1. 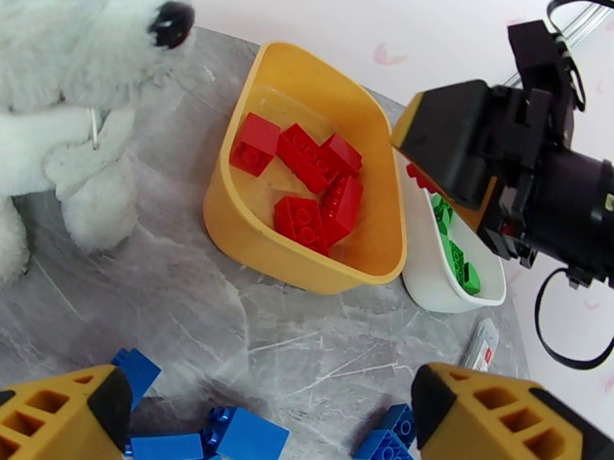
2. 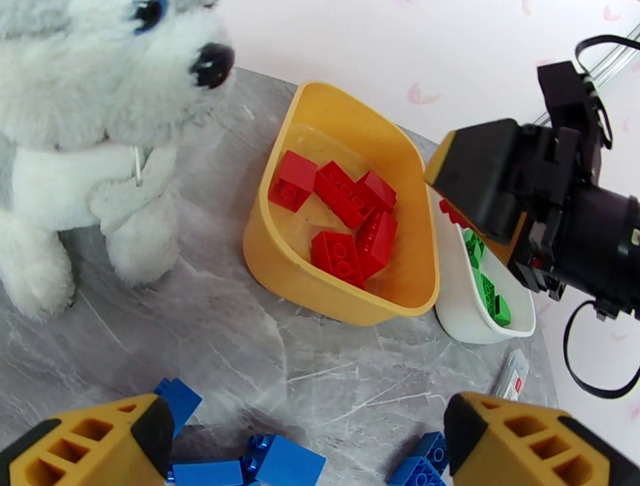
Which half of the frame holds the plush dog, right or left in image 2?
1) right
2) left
2
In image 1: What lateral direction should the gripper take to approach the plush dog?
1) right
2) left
2
